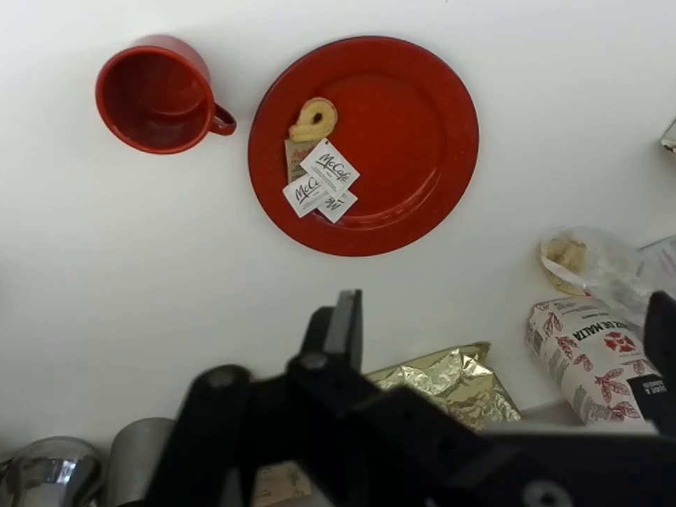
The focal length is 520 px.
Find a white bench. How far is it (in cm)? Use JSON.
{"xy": [129, 282], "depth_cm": 59.3}
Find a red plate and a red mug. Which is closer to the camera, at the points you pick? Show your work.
Red plate: pixel (410, 141), depth ~ 57.3 cm
Red mug: pixel (158, 99), depth ~ 48.3 cm
Depths: 48.3 < 57.3
Answer: red mug
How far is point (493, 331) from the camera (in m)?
0.771
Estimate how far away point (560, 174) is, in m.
0.643
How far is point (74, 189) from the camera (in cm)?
52.2
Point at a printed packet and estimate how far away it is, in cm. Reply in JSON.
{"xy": [586, 338], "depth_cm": 66.0}
